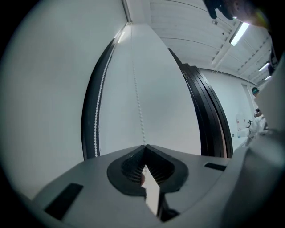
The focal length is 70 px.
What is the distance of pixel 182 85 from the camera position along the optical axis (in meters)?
0.15

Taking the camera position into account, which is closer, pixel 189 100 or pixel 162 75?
pixel 189 100

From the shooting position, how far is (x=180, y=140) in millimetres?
122

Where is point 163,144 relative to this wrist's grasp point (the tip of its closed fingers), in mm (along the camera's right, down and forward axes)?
(34, 10, 17)

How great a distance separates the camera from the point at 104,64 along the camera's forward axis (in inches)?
7.06

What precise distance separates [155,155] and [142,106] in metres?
0.10

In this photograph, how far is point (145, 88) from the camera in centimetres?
15.9

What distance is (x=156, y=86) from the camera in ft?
0.52

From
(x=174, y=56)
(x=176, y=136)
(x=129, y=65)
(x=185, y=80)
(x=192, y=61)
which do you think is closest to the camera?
(x=176, y=136)

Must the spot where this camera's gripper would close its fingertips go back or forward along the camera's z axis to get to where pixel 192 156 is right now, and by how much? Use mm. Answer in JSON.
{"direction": "back", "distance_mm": 53}

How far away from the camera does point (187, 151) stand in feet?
0.38

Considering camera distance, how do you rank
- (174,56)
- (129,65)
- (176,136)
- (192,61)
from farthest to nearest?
(192,61) → (174,56) → (129,65) → (176,136)

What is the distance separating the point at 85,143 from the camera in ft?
0.38

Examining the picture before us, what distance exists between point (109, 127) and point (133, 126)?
60mm

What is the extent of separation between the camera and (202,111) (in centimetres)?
18.8

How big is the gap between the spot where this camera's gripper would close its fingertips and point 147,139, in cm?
2.8

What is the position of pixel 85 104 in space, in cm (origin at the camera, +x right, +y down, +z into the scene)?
(-14.4, -2.2, 13.5)

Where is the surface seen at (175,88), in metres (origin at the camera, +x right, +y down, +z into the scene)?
(0.080, -0.064, 0.152)

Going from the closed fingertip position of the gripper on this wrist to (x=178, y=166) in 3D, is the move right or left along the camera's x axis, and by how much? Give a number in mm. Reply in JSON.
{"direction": "right", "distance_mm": 27}

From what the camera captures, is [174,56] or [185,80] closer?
[185,80]

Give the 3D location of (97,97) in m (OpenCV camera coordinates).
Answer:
(-0.119, -0.042, 0.153)

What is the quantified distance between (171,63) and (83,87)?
26.8 centimetres

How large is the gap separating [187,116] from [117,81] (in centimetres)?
20.1

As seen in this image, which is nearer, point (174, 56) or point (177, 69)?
point (177, 69)

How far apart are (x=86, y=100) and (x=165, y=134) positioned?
207mm

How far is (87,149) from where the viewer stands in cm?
11.3

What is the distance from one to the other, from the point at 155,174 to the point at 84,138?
0.515 feet
